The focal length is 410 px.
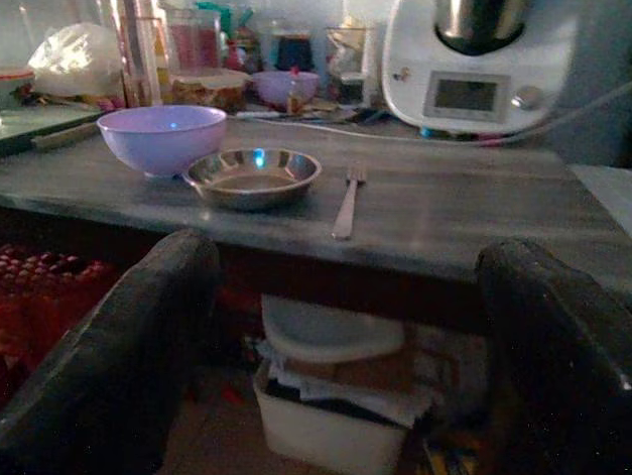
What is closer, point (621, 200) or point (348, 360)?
point (621, 200)

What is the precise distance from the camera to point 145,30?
661 millimetres

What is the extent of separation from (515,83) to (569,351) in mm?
652

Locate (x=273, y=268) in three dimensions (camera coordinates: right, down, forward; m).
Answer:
(-0.037, 0.027, 0.360)

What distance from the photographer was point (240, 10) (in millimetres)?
916

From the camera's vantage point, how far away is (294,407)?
0.79 metres

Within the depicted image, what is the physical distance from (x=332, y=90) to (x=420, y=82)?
27.6 cm

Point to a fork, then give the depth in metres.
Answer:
[347,201], 0.418 metres

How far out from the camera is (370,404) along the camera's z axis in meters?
0.74

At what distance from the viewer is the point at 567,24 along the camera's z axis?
60.8cm

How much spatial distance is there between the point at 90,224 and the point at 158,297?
15.78 inches

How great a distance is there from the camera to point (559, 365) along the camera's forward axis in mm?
69

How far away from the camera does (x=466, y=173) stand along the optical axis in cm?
49.9

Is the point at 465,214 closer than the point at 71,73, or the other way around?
the point at 465,214

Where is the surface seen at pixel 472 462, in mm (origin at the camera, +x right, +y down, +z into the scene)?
(295, 425, 775)

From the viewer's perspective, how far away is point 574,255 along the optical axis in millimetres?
328

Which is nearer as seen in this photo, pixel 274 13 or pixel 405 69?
pixel 405 69

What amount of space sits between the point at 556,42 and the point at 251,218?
1.807 feet
